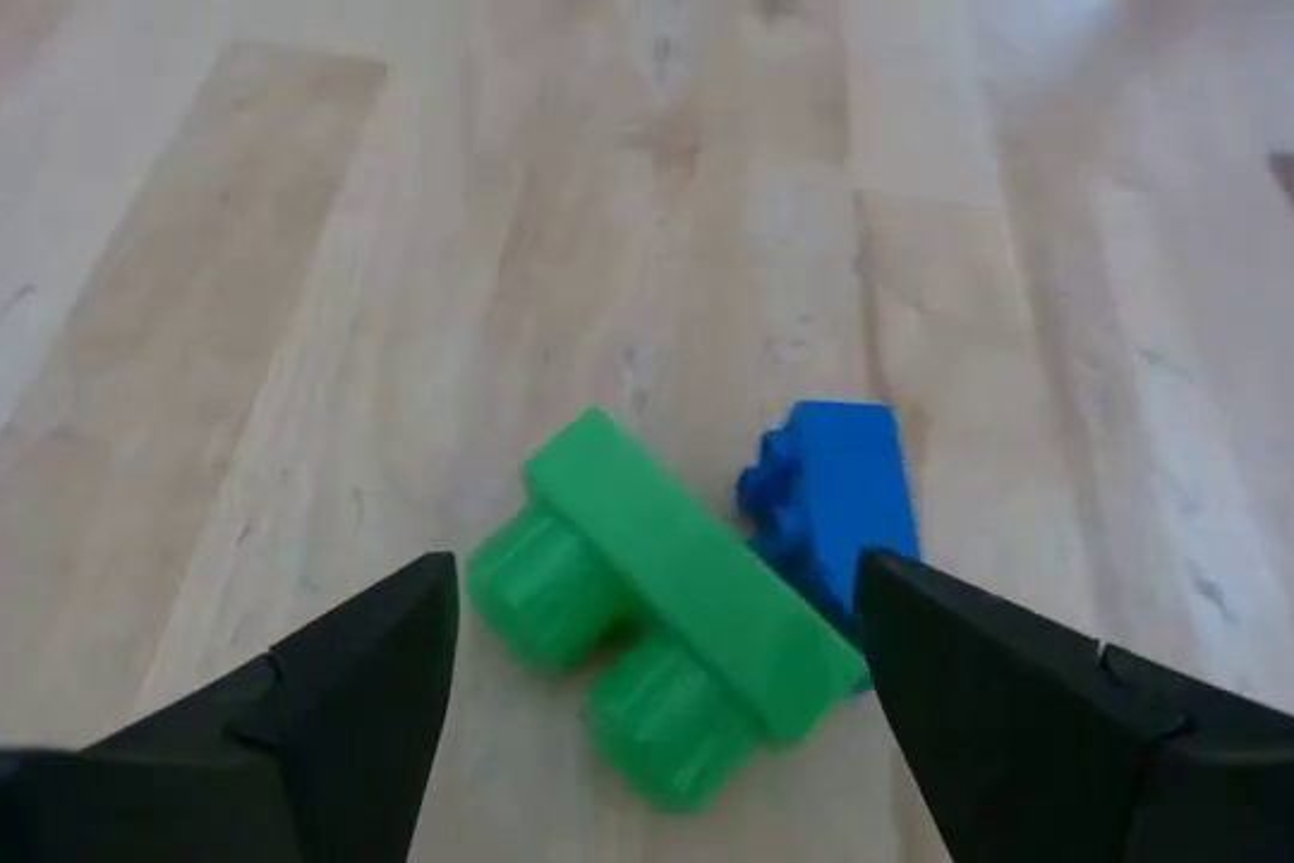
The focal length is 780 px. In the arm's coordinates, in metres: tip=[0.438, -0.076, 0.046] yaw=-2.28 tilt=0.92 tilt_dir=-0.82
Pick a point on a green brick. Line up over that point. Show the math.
Green brick: pixel (645, 610)
Where the gripper would land: (610, 650)
Error right in the image ~ 0.005 m
Error up in the image ~ 0.005 m
Image right, in the arm's axes = (cos(yaw), sin(yaw)) = (cos(-2.28), sin(-2.28)) = (-0.651, -0.759)
Image up, in the arm's axes = (-sin(yaw), cos(yaw)) = (0.759, -0.651)
Move = error right * image right + error up * image up = 0.005 * (-0.651, -0.759) + 0.005 * (0.759, -0.651) = (0.001, -0.007) m
Goal = tip + move = (0.438, -0.076) + (0.001, -0.007) = (0.439, -0.083) m
Distance to move = sqrt(0.001**2 + (-0.007)**2) = 0.007 m
Lined up to begin with (within 0.02 m)? 0.007 < 0.02, so yes
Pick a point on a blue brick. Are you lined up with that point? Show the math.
Blue brick: pixel (839, 502)
Where the gripper would land: (610, 650)
Error right in the image ~ 0.037 m
Error up in the image ~ 0.021 m
Image right, in the arm's axes = (cos(yaw), sin(yaw)) = (cos(-2.28), sin(-2.28)) = (-0.651, -0.759)
Image up, in the arm's axes = (-sin(yaw), cos(yaw)) = (0.759, -0.651)
Move = error right * image right + error up * image up = 0.037 * (-0.651, -0.759) + 0.021 * (0.759, -0.651) = (-0.008, -0.042) m
Goal = tip + move = (0.438, -0.076) + (-0.008, -0.042) = (0.430, -0.118) m
Distance to move = sqrt((-0.008)**2 + (-0.042)**2) = 0.043 m
Lined up (within 0.02 m)? 0.043 >= 0.02, so no
